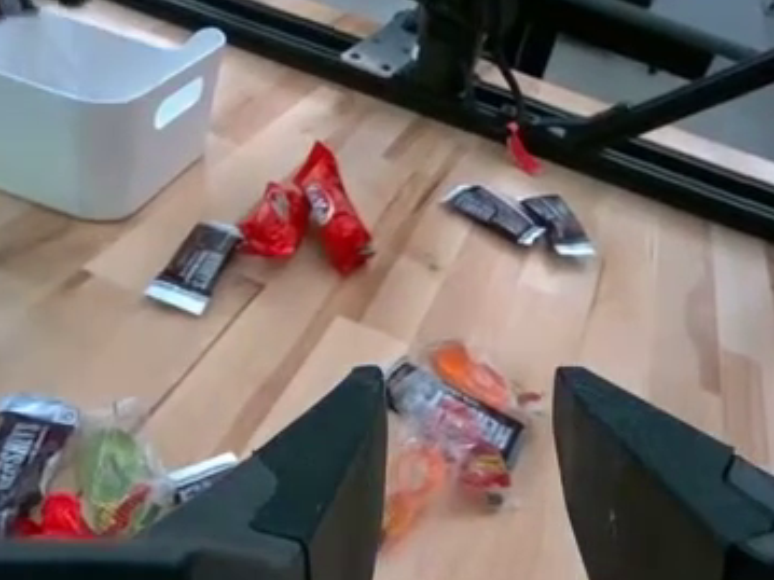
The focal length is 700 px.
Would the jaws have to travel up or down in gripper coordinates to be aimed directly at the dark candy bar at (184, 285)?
down
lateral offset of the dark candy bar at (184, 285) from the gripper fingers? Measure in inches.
5.1 in to the left
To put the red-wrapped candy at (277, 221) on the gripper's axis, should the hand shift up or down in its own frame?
down
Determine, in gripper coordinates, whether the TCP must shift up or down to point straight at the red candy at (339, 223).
down
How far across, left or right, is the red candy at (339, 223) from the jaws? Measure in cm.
5.3 cm to the left
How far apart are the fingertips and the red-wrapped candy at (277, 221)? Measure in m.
0.314 m
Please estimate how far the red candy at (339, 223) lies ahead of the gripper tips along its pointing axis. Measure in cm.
31.0 cm
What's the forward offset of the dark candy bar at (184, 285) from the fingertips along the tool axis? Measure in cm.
24.8 cm
